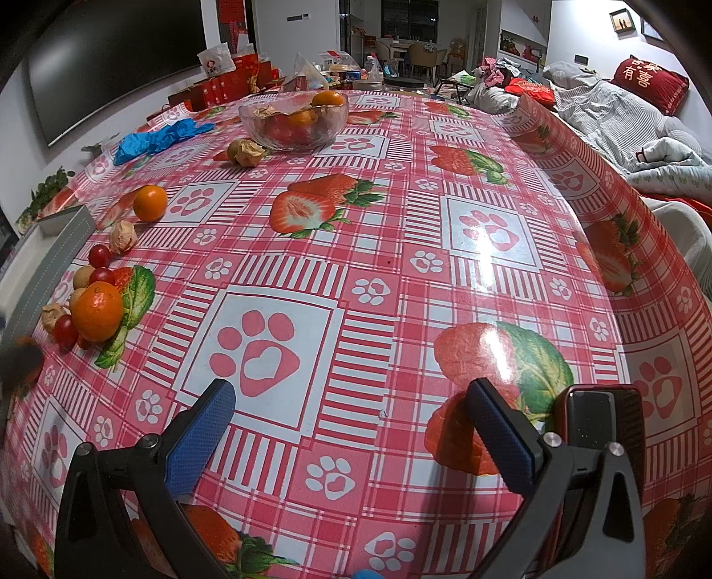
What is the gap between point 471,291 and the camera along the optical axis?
14.5 cm

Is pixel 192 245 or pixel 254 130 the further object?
pixel 254 130

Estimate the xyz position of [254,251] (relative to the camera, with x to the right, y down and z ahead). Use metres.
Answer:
(-0.061, -0.034, 0.167)

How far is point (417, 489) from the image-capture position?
0.089m

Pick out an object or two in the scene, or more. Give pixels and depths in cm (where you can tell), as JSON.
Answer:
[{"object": "tray", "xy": [48, 250]}, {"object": "counter", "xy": [401, 276], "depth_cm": 15.2}]

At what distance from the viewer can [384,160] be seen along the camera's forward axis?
0.240m

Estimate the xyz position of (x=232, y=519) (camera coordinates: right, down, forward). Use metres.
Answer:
(-0.048, 0.089, 0.079)

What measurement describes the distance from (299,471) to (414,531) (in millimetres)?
53

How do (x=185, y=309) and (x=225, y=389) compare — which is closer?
(x=225, y=389)

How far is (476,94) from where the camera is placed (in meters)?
1.628

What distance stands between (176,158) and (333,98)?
9.32 inches

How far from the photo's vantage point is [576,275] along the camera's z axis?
152 mm

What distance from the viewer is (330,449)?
10.0cm

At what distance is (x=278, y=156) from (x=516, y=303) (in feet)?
0.863

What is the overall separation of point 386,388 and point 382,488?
0.044 m

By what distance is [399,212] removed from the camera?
0.615 feet

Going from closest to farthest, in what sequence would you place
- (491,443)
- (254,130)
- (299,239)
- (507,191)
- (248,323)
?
(491,443), (248,323), (299,239), (507,191), (254,130)

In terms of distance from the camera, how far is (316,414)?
0.357 feet
